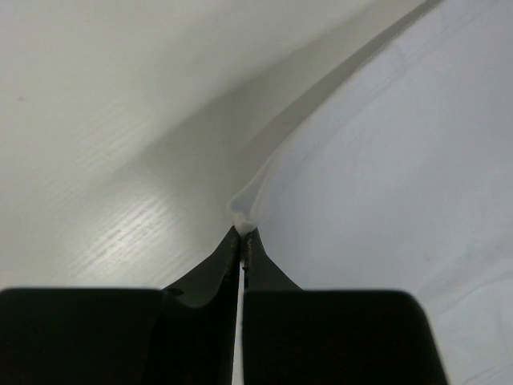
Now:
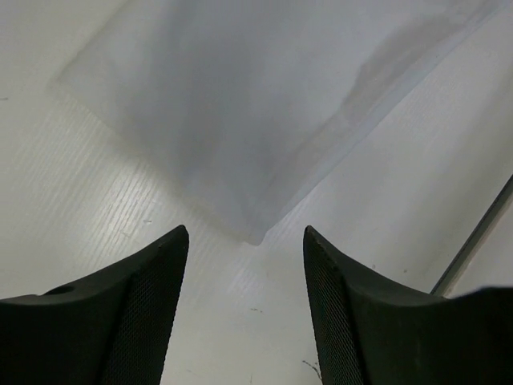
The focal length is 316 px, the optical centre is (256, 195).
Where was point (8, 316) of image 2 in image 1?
on the gripper
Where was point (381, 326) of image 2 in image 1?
on the gripper
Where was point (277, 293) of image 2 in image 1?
out of view
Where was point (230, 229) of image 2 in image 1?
out of view
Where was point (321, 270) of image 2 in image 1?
on the gripper
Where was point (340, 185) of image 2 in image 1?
out of view
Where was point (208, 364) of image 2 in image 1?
out of view
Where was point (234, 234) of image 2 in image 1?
out of view
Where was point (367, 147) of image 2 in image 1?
out of view
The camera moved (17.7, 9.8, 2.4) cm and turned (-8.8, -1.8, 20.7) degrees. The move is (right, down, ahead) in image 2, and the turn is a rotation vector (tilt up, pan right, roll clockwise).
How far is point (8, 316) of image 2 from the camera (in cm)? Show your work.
Match in image 1: it moves with the camera, so can't triangulate
Depth by eye ≈ 4.5 cm
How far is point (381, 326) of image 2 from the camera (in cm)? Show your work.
Match in image 1: it moves with the camera, so can't triangulate
Depth by eye ≈ 5.4 cm
